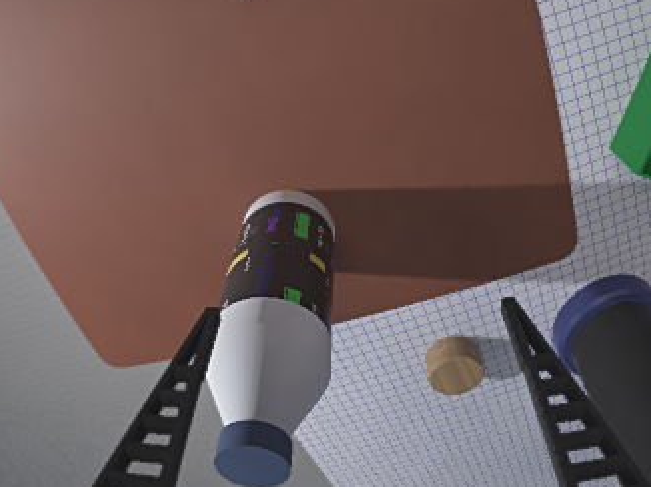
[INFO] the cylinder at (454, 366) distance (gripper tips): 9.3 inches
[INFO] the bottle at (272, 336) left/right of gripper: left
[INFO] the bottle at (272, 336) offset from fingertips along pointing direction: 1.5 inches
